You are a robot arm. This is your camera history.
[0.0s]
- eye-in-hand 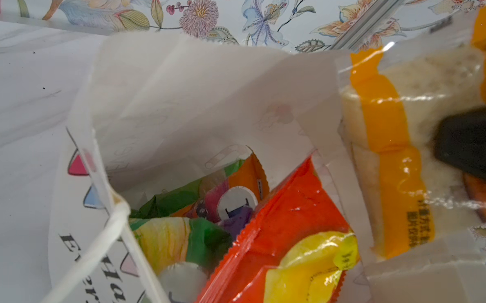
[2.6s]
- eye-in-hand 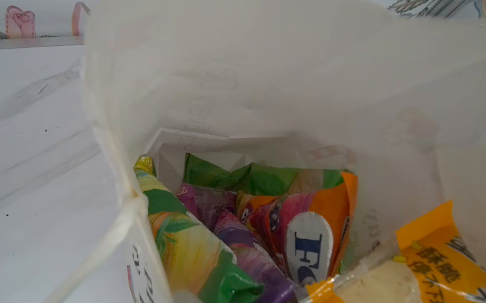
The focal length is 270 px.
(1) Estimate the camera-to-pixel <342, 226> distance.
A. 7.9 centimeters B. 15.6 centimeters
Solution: B
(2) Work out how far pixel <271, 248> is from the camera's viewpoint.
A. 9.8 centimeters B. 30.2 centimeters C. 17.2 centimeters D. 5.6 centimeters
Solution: C
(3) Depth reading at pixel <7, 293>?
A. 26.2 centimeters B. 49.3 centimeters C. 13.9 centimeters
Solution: A
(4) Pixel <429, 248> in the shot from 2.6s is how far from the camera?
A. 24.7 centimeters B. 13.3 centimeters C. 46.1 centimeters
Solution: B
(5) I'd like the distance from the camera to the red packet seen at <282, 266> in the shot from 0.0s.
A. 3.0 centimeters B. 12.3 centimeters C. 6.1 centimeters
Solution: B
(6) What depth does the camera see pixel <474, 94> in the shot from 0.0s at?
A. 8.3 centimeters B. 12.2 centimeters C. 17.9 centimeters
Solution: B
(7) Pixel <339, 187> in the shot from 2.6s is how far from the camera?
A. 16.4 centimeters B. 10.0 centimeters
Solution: A
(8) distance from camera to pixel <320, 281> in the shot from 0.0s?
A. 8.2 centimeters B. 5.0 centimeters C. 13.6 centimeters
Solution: C
